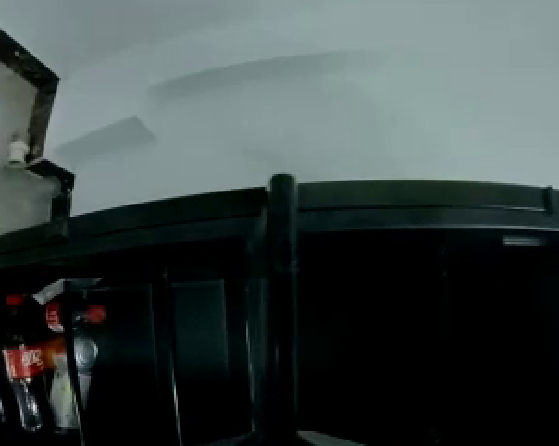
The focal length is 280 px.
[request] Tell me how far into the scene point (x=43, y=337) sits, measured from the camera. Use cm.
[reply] 35.1 cm.
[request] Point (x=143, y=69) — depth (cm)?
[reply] 66.2 cm.
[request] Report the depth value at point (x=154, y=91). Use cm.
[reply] 66.2 cm.
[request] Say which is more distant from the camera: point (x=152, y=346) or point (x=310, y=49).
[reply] Point (x=310, y=49).
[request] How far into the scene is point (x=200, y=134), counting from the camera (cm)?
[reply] 65.3 cm.
